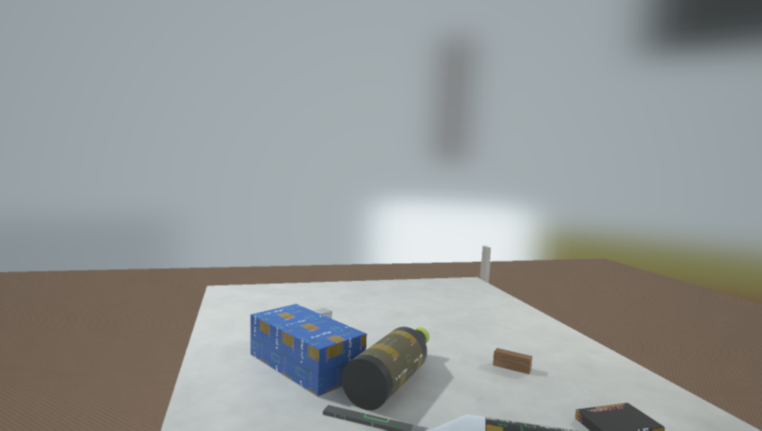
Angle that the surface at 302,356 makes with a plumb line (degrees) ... 0
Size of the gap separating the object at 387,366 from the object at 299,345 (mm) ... 7
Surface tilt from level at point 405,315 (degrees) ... 0
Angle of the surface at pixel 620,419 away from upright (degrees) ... 90
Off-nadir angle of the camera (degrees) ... 83
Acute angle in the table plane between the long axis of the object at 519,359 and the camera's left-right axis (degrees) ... 29
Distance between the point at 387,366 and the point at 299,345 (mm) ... 133
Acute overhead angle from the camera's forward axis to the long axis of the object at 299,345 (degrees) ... 46
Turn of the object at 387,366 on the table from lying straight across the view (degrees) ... 63
